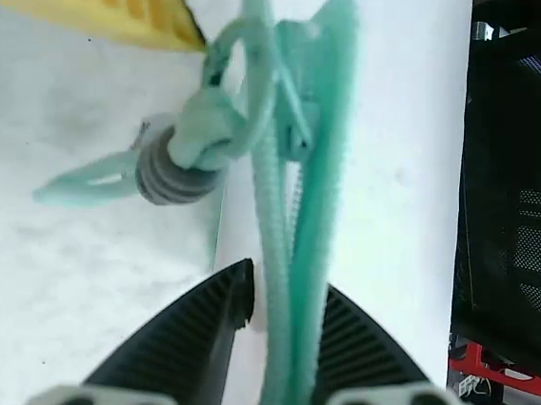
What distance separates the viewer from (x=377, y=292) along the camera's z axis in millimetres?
413

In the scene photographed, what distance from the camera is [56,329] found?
0.239 m

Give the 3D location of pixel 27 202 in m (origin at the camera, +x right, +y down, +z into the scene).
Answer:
(-0.124, 0.000, 0.224)

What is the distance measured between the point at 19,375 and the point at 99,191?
0.105m

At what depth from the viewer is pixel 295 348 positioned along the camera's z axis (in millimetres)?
102

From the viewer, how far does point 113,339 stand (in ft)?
0.850

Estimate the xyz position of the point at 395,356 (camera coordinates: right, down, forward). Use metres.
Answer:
(0.026, 0.032, 0.089)

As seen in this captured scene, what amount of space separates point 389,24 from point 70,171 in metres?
0.294

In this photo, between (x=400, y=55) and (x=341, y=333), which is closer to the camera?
(x=341, y=333)

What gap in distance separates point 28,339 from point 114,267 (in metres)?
0.056

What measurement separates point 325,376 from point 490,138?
0.570 meters

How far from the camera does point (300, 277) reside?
109mm

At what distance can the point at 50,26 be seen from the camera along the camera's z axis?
22.2cm

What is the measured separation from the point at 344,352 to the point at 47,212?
19.3cm

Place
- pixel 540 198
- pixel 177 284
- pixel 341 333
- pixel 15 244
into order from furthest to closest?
pixel 540 198 > pixel 177 284 > pixel 15 244 > pixel 341 333

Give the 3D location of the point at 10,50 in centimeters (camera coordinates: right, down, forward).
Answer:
(-12.5, -7.3, 21.2)

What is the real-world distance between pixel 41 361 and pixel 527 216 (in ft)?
1.707

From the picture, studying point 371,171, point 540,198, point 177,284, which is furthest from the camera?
point 540,198

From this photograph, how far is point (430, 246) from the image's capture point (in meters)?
0.458

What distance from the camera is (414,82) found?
412 mm

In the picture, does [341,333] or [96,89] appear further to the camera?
[96,89]

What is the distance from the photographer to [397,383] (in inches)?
3.14

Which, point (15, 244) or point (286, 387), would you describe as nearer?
point (286, 387)
